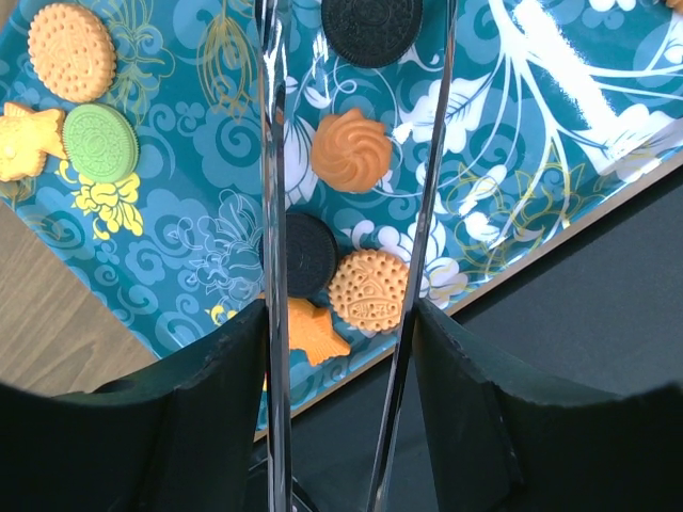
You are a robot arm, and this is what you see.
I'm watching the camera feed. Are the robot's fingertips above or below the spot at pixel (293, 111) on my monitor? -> Below
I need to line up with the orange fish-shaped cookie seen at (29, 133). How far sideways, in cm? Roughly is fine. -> Left by 18 centimeters
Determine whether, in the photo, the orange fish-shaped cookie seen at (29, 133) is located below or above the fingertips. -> Above
